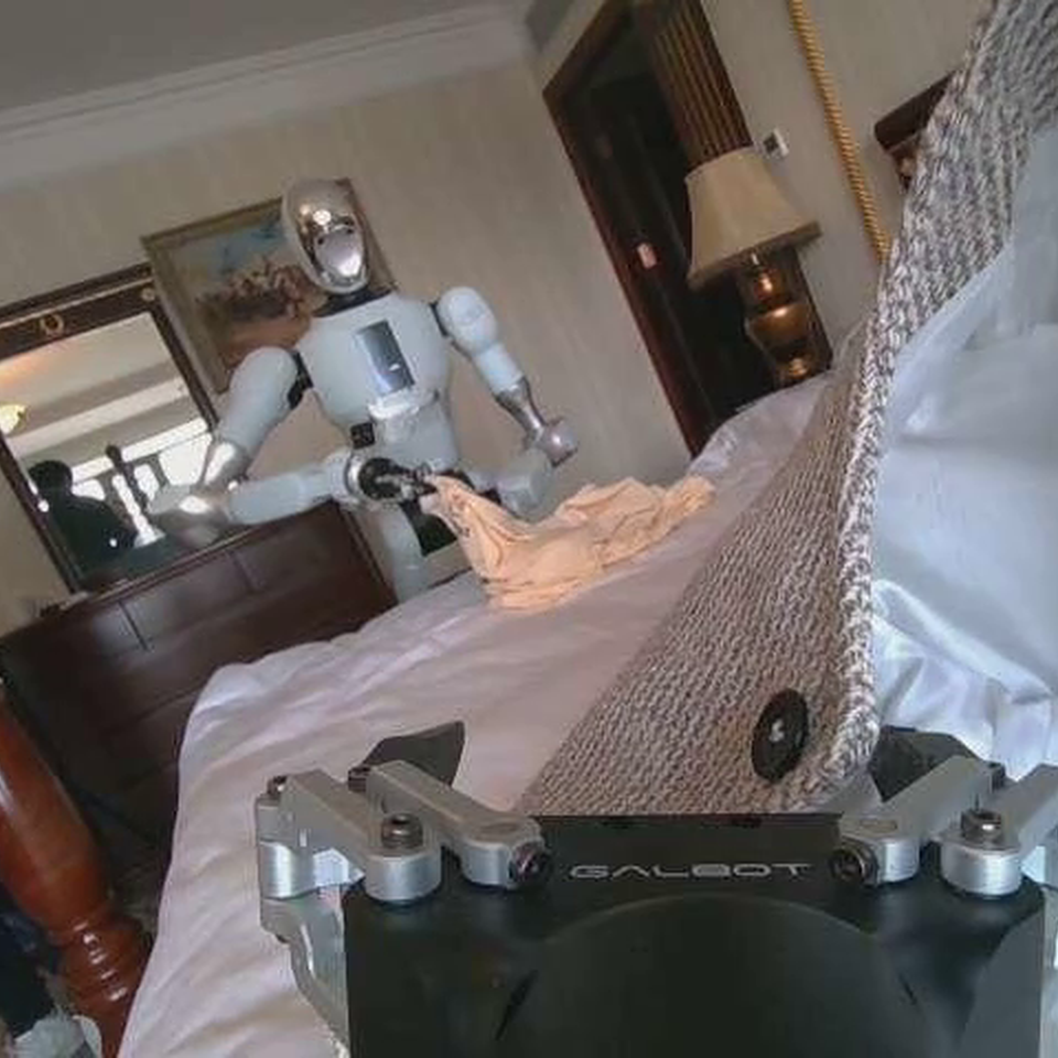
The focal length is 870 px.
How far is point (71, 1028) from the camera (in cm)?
183.8
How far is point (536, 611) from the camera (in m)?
1.114
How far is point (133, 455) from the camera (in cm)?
309.9
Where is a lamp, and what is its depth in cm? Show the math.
Pixel: (741, 214)
Opposite edges: (753, 150), (753, 342)
Size in pixels = 342 − 150 = 192 px
Real size ≈ 56.6 cm
Distance = focal length × real size / size in pixels = 870 × 56.6 / 192 = 256.5 cm
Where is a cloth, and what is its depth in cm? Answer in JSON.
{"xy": [532, 563], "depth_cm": 115.7}
